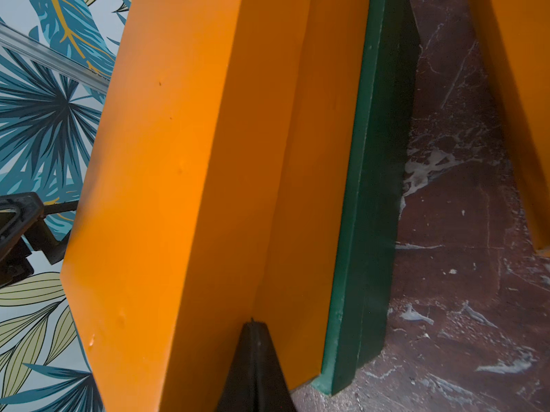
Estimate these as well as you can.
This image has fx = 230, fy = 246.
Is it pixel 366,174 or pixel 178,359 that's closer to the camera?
That would be pixel 178,359.

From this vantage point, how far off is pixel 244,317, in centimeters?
Maybe 9.6 cm.

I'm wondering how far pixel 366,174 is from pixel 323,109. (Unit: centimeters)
approx 5.8 cm

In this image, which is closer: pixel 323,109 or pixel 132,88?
Pixel 323,109 is in front.

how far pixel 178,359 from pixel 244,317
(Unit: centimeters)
It comes to 2.8 cm.

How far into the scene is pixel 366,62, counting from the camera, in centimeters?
The depth is 16.9 cm.

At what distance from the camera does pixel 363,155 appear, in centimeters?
It's roughly 16.1 cm from the lens.

